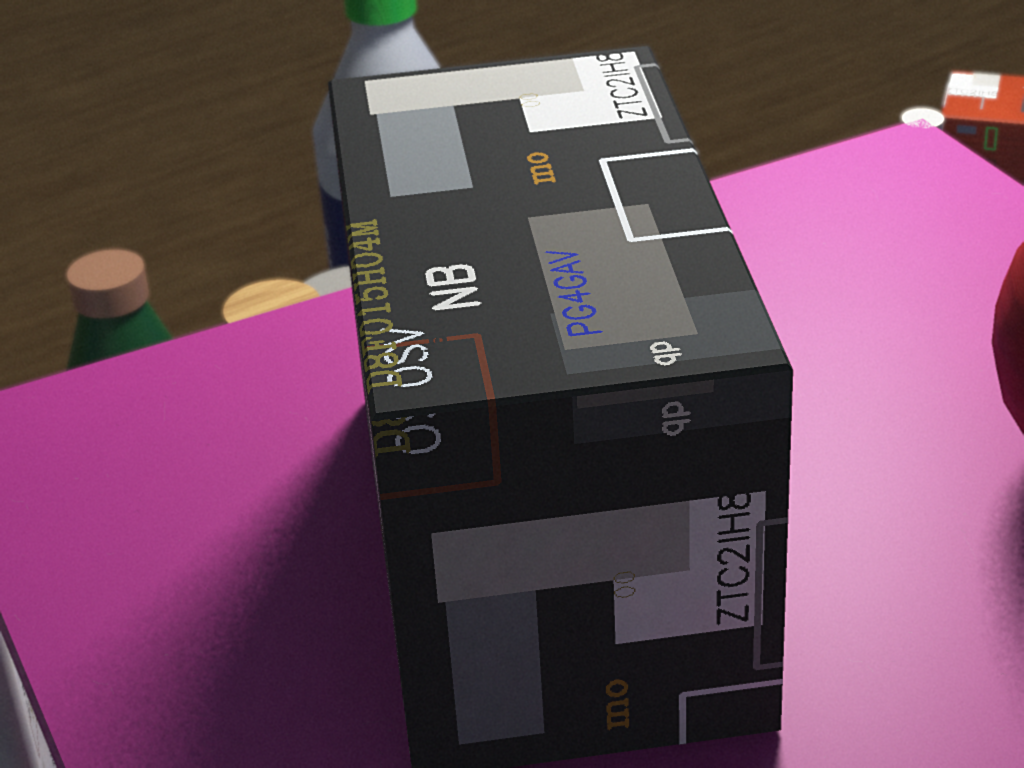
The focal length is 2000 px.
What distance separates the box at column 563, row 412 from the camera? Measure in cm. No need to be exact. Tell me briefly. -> Around 30cm.
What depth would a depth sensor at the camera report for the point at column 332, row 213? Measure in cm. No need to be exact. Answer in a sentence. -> It's about 87cm away.
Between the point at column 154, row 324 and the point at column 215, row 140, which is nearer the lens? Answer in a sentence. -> It looks like the point at column 154, row 324 is nearer.
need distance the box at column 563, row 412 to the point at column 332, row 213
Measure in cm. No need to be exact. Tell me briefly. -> Just about 59cm.
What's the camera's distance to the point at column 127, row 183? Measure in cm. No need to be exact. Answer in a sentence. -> I'd say 262cm.
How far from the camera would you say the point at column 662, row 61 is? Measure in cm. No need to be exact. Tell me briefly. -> 283cm.
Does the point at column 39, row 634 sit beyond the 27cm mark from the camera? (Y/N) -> Y
